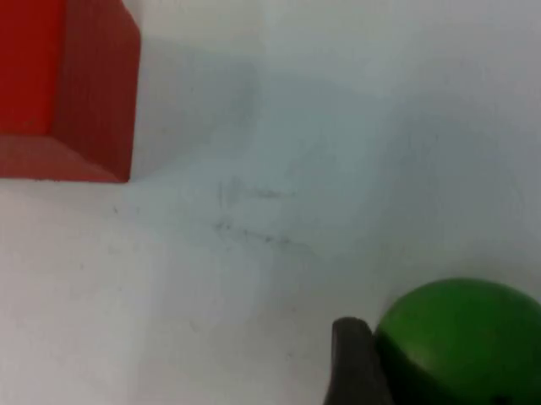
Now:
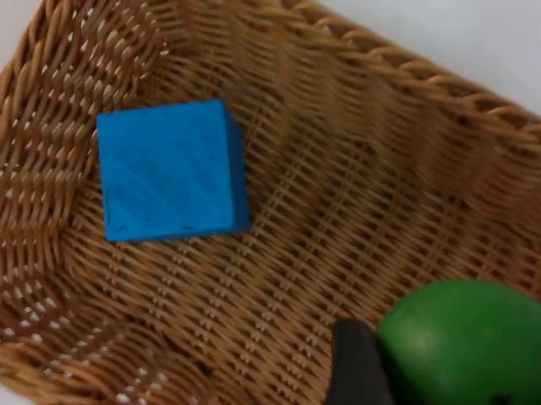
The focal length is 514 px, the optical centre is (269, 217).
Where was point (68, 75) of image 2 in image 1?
out of view
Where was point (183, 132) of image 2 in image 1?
out of view
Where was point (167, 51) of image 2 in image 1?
out of view
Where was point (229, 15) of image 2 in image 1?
out of view
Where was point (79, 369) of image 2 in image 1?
out of view
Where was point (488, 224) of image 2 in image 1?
out of view
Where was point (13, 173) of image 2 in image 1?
out of view
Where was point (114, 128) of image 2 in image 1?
out of view
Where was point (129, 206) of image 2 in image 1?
out of view
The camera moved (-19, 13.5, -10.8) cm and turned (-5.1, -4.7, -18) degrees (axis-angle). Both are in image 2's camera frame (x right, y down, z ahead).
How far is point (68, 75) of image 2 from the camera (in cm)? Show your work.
In image 1: out of view, so can't triangulate
Depth by eye ≈ 22.0 cm
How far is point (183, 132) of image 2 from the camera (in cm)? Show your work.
In image 1: out of view, so can't triangulate
Depth by eye ≈ 18.9 cm
